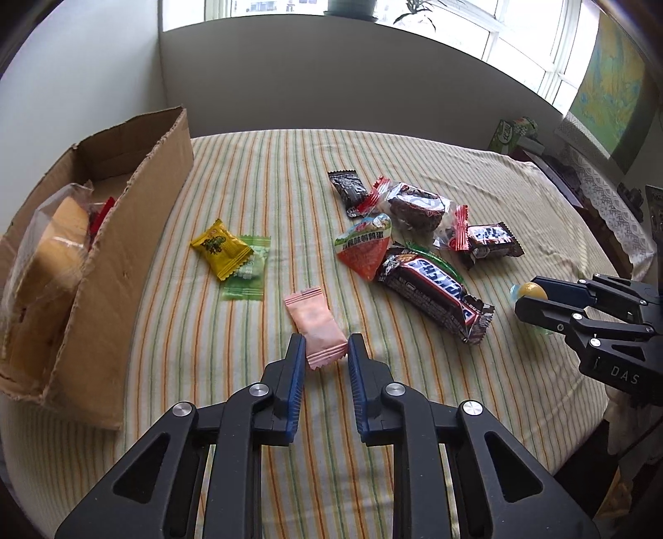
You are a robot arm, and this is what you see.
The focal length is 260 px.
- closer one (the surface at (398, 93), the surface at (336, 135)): the surface at (336, 135)
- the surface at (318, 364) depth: 0.116 m
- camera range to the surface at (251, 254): 0.155 m
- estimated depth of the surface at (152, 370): 0.108 m
